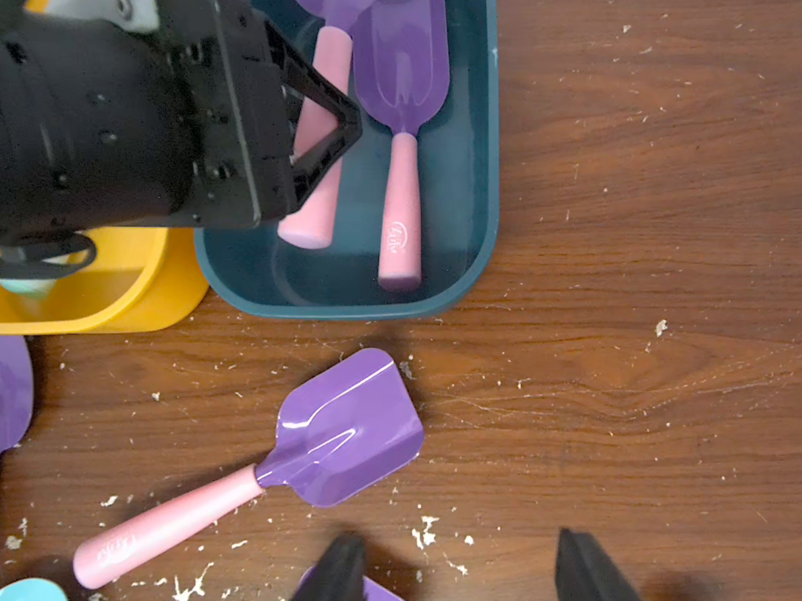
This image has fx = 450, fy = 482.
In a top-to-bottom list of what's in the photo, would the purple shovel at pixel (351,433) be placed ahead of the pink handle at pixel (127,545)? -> yes
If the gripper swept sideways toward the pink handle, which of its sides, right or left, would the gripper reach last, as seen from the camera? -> left
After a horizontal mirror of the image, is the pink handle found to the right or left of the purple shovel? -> right
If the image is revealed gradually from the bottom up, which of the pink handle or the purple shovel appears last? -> the purple shovel
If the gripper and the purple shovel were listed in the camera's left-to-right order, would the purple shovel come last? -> no
